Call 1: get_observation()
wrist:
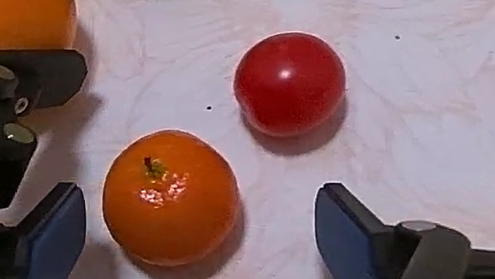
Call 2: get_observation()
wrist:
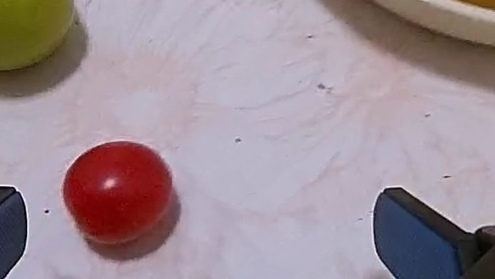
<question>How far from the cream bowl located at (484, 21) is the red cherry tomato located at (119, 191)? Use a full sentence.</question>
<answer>Going straight from the red cherry tomato located at (119, 191) to the cream bowl located at (484, 21) covers 0.134 meters.</answer>
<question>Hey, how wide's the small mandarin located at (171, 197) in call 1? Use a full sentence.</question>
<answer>The small mandarin located at (171, 197) in call 1 is roughly 0.037 meters across.</answer>
